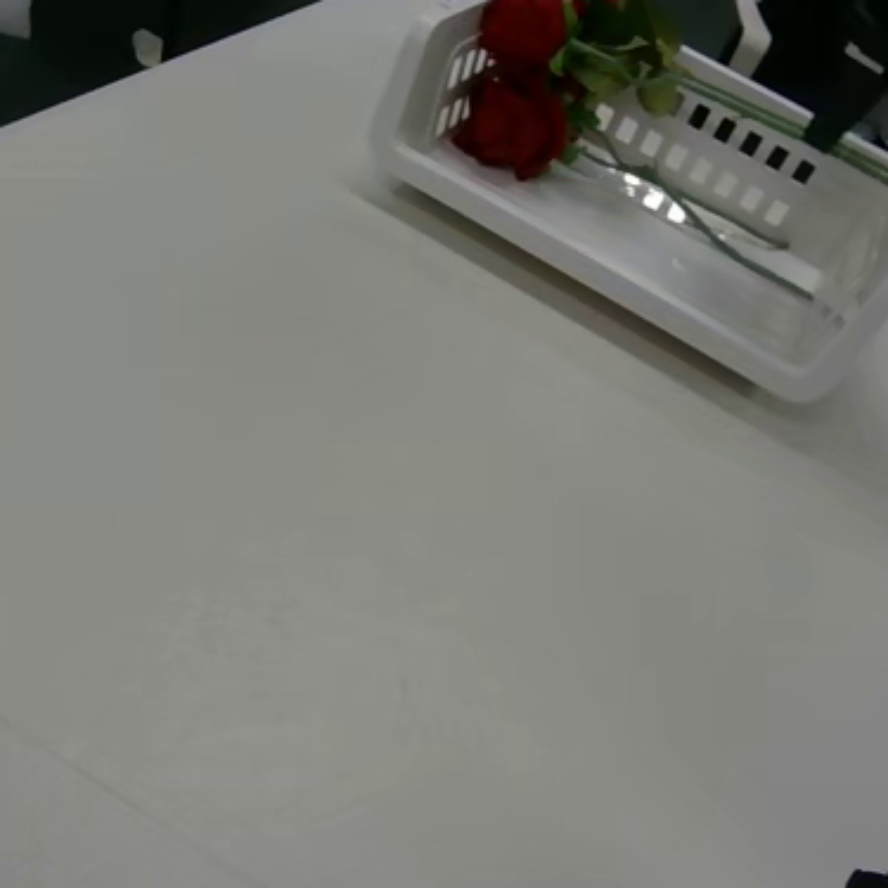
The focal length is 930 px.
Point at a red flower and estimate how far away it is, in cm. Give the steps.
Pixel: (526, 129)
Edge pixels: (472, 104), (565, 144)
Size in the image = sqrt((565 - 472)^2 + (144 - 104)^2) = 101 px
Real size: about 7.8 cm
Depth = focal length * real size / size in the image = 930 * 7.8 / 101 = 71.8 cm
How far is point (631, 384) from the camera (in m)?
0.607
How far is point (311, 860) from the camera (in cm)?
33.6
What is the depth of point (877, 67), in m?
0.572
